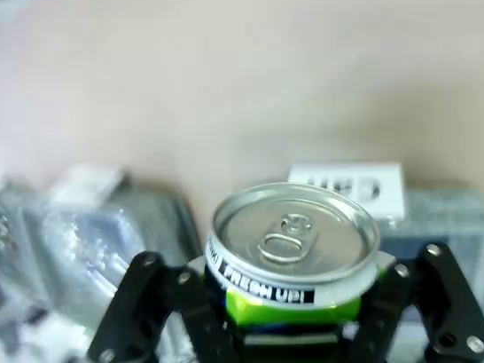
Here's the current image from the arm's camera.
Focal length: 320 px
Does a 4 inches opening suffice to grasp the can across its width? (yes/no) Yes.
